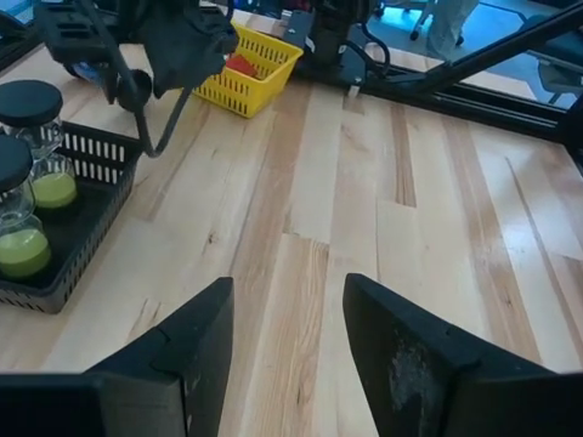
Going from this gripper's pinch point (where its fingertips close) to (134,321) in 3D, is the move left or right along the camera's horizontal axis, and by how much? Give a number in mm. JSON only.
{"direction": "left", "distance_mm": 111}

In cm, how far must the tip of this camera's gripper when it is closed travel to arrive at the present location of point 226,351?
2.9

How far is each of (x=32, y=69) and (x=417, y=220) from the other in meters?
0.470

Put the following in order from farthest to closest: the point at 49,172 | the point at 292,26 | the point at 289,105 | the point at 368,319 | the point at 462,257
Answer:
the point at 292,26, the point at 289,105, the point at 462,257, the point at 49,172, the point at 368,319

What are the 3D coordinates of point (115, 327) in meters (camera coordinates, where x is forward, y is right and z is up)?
(0.261, -0.121, -0.075)

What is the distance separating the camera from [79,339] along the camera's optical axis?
0.249 metres

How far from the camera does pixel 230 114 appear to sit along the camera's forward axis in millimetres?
464

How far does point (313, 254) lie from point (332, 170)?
12.2 cm

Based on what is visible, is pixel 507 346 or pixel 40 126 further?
pixel 507 346

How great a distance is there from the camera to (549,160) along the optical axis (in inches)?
21.49

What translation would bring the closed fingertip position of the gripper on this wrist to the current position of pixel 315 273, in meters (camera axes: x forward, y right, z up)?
(0.222, 0.018, -0.026)

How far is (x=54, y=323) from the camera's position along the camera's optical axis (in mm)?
252

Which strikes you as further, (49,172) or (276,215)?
(276,215)

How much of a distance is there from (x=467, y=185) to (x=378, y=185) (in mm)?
113

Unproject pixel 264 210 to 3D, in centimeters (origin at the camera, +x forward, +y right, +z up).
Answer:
(36.9, -2.6, 0.7)

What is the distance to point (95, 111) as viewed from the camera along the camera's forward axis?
415 millimetres

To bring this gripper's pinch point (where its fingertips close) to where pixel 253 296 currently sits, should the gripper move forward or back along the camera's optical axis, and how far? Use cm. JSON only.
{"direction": "forward", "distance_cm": 19.3}

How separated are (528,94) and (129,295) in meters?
0.686

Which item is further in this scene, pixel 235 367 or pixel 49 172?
pixel 49 172

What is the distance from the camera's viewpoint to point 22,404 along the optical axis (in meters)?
0.033

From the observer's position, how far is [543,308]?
0.363 meters

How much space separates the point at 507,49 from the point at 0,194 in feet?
1.833

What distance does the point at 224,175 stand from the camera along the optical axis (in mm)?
390

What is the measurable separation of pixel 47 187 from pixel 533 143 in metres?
0.597

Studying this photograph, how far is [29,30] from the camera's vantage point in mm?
462

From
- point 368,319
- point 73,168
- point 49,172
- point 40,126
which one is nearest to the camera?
point 368,319

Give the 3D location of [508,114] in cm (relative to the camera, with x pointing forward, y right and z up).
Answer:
(58.0, 30.4, 14.6)
